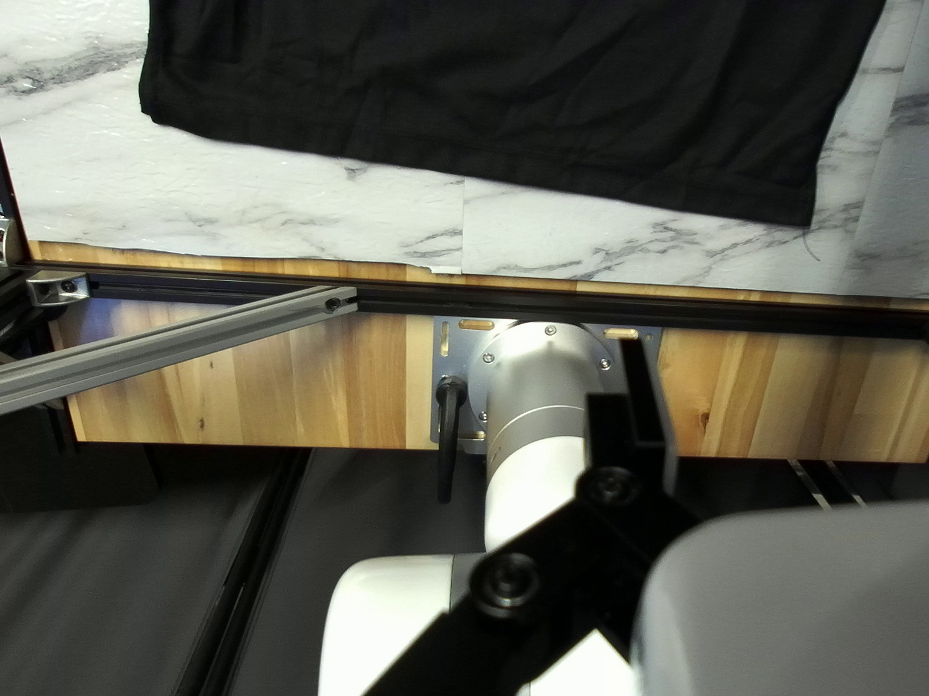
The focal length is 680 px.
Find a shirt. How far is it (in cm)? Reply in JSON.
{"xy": [507, 89], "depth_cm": 46.4}
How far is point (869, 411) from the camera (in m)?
0.63
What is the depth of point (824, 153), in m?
0.51
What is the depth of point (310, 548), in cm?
54.6
